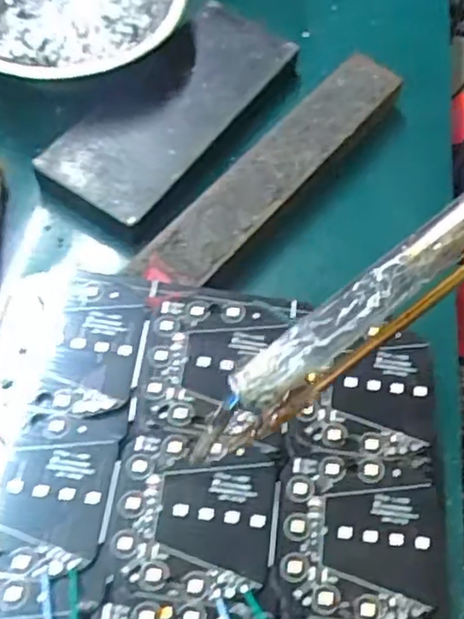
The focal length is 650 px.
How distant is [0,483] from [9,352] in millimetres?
47

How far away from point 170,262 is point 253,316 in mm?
57

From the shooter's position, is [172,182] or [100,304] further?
[172,182]

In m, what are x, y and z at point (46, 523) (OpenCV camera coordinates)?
(-0.059, 0.068, 0.204)

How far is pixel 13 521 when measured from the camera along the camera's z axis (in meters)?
0.204

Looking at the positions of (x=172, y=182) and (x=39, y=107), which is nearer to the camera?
(x=172, y=182)

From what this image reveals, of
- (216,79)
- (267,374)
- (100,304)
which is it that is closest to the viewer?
(267,374)

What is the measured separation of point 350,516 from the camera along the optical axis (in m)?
0.213

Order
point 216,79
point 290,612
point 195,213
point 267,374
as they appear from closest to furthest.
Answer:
point 267,374, point 290,612, point 195,213, point 216,79

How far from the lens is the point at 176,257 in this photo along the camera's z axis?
0.287 metres

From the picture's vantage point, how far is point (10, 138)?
0.340 meters

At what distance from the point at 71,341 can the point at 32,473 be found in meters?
0.049

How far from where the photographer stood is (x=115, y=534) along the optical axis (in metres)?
0.205

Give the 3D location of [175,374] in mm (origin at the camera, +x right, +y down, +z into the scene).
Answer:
(-20, 24, 234)

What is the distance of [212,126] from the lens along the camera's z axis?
33.5 cm

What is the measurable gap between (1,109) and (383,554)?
0.934 ft

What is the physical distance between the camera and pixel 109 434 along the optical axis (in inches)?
8.74

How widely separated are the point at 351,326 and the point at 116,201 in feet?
0.550

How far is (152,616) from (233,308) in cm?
11.1

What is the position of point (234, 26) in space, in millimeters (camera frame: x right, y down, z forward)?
(1, -155, 366)

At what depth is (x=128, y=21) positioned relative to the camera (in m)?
0.369

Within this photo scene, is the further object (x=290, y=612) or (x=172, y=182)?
(x=172, y=182)

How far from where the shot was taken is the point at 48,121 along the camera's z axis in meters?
0.346
